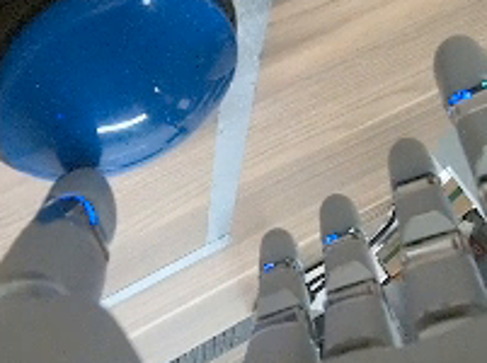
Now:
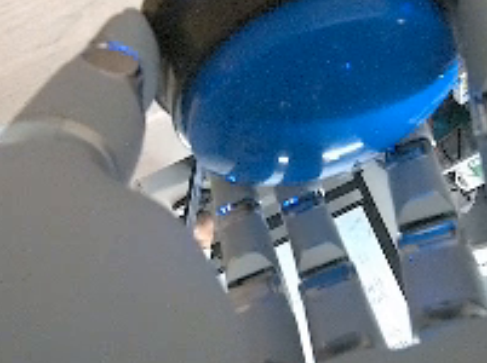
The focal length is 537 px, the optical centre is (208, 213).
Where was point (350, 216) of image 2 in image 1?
out of view
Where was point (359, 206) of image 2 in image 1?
out of view
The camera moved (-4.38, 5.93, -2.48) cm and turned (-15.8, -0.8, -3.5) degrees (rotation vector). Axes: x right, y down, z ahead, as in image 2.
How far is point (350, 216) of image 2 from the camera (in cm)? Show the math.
In image 1: out of view, so can't triangulate
Depth ≈ 217.2 cm
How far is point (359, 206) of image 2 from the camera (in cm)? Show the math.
In image 1: out of view, so can't triangulate
Depth ≈ 217.6 cm
